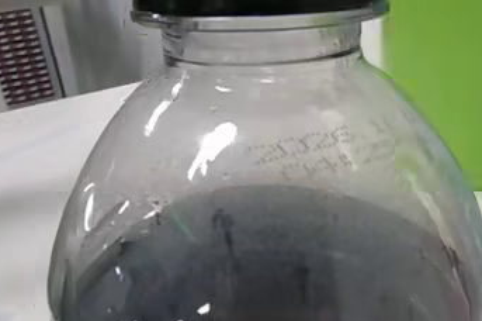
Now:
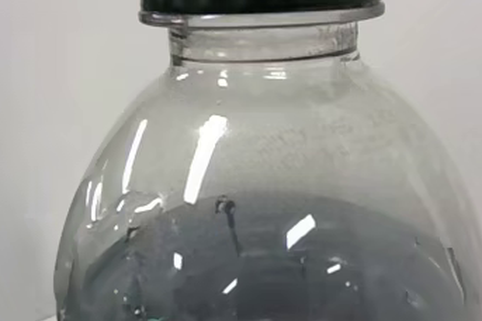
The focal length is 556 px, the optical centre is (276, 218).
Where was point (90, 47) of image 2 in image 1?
out of view
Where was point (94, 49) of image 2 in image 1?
out of view
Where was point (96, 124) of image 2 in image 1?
out of view
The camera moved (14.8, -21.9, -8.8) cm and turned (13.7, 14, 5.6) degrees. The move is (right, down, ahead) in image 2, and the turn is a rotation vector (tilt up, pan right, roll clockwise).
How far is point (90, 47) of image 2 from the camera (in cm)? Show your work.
Same point in image 1: out of view, so can't triangulate
Estimated depth ~ 68.1 cm
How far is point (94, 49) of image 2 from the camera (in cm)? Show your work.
Same point in image 1: out of view, so can't triangulate
Estimated depth ~ 67.7 cm
